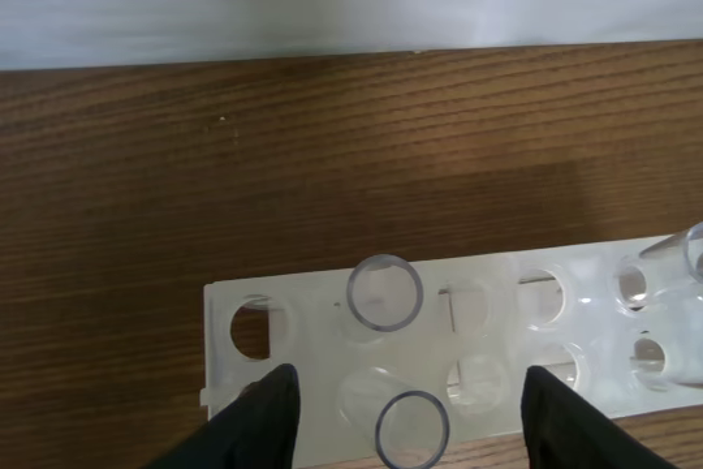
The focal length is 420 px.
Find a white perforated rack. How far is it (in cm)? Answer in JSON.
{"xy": [301, 327], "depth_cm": 12.7}
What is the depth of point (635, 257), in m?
0.138
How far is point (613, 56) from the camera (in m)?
0.270
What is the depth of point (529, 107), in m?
0.255
